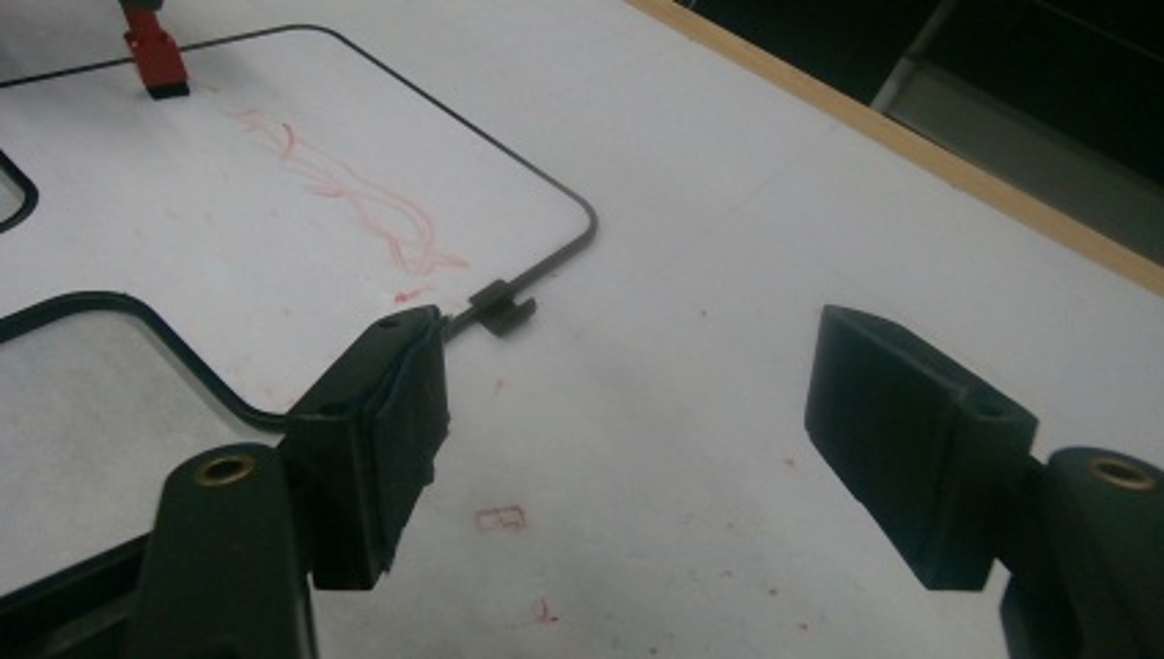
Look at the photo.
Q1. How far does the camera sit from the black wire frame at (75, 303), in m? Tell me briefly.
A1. Close to 0.178 metres.

